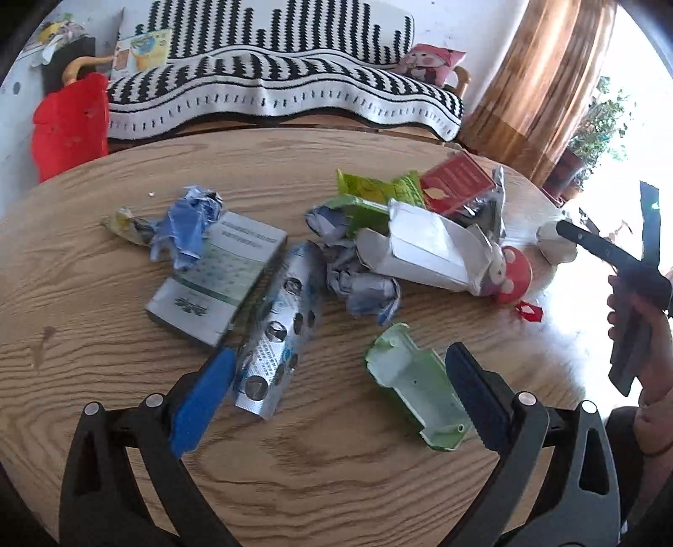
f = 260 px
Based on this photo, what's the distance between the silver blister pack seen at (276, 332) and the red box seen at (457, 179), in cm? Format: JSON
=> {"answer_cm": 21.2}
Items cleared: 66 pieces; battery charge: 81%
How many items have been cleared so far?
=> 66 pieces
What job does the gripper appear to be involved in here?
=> It seems to be picking up or clearing litter and small packaging from a table.
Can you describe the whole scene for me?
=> A wooden table with a curved edge holds a scatter of empty packaging, including crumpled wrappers, a blister pack, small cartons and a pale green plastic piece. Two gripper fingers reach in from the bottom, and a hand at the right holds a black device. Behind the table are a seat with a black-and-white patterned cover, a brown curtain and a leafy plant.
